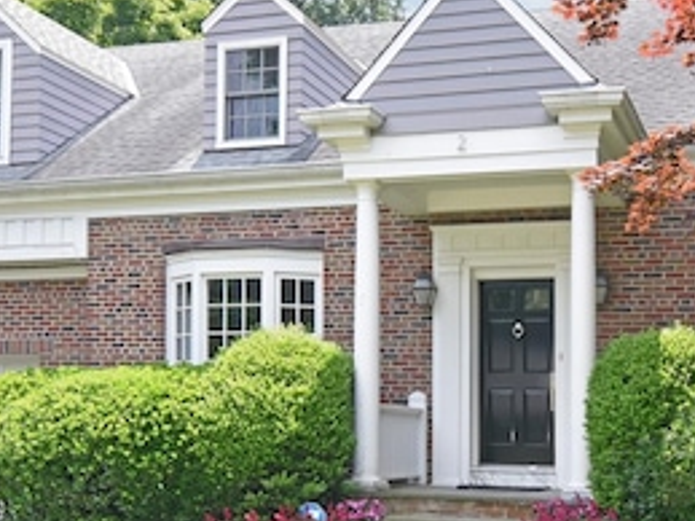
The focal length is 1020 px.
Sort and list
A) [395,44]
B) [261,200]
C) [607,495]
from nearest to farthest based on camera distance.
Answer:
1. [607,495]
2. [395,44]
3. [261,200]

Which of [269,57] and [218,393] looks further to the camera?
[269,57]

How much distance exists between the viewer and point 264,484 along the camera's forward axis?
30.3ft

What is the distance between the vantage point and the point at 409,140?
32.0ft

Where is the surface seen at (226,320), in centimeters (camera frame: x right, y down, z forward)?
(-135, 71, 1184)

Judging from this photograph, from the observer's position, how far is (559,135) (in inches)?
362

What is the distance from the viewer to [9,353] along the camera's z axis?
13.2 m

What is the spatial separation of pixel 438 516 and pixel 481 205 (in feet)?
11.4

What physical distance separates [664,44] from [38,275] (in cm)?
865

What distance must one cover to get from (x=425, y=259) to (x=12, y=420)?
4.54 m

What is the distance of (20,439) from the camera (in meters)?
9.44

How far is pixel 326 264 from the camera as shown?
38.1 feet

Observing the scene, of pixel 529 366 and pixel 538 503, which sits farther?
pixel 529 366

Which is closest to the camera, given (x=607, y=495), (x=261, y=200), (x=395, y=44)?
(x=607, y=495)

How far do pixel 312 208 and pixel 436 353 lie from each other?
217cm

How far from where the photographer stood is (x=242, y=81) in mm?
12781

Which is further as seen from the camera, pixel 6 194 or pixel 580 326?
pixel 6 194

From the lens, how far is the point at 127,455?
9.12 meters

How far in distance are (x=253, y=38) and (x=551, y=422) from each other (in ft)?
19.1

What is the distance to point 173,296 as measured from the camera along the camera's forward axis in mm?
12204

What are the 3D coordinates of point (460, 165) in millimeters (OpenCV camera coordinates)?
(1070, -882, 9562)

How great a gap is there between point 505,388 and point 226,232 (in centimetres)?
368

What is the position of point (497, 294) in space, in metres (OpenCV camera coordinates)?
(1.67, 0.37, 11.12)
